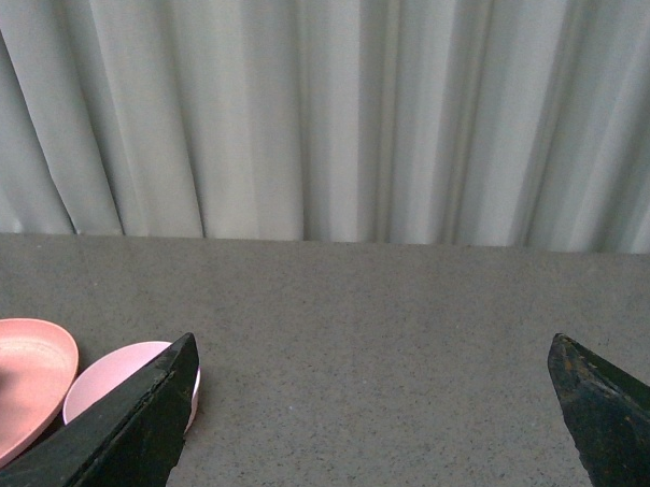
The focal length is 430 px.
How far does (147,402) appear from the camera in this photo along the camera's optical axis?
0.250 feet

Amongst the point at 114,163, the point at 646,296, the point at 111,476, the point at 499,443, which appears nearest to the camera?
the point at 111,476

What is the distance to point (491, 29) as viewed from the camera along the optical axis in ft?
1.952

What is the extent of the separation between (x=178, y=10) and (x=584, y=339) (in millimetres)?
674

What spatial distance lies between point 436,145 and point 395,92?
101mm

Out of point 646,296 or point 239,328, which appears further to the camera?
point 646,296

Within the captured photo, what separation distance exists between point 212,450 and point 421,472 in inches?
7.43

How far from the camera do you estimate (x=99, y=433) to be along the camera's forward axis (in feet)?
0.221

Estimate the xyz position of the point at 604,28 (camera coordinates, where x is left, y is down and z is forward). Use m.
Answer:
(-0.378, -0.291, 0.573)

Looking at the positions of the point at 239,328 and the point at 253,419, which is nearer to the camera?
the point at 253,419

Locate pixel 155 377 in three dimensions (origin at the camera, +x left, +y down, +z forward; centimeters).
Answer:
(3.2, 2.5, 8.1)

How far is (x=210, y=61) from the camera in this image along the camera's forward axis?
0.598 m

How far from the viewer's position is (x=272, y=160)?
66.0cm

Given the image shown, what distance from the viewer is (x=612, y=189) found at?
0.670 meters

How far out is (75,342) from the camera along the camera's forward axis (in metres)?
0.522

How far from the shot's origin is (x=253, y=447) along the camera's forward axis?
392 mm

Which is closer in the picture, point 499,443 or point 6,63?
point 499,443

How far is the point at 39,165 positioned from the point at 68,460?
764 mm

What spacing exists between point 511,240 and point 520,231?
0.067 ft

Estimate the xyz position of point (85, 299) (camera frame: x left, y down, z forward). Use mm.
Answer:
(334, 78, 596)

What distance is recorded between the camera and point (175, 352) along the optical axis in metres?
0.088

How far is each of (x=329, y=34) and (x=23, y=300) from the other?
0.563m

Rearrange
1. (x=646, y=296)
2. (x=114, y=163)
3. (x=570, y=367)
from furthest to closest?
(x=114, y=163) → (x=646, y=296) → (x=570, y=367)
